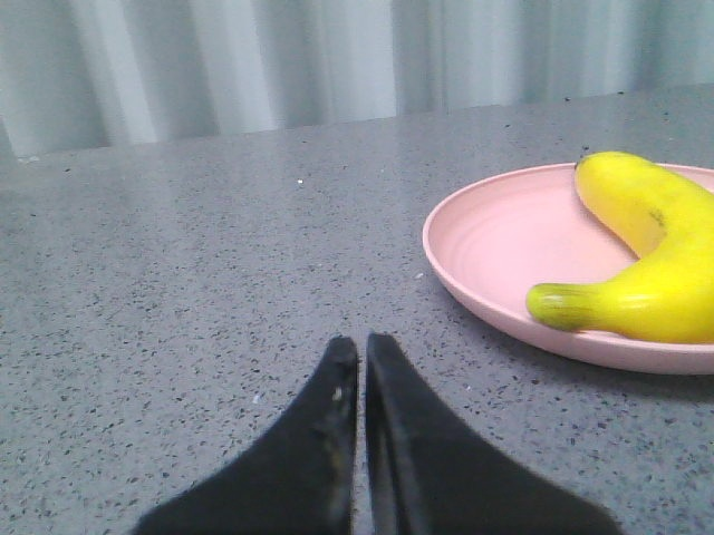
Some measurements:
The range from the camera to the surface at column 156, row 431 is 21.9 cm.
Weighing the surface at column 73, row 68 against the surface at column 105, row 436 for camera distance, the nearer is the surface at column 105, row 436.
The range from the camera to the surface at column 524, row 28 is 63.1 cm.
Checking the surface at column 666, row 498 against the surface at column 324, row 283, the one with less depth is the surface at column 666, row 498.
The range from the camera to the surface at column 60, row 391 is 24.8 cm.
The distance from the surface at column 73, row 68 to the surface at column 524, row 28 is 51.9 cm.
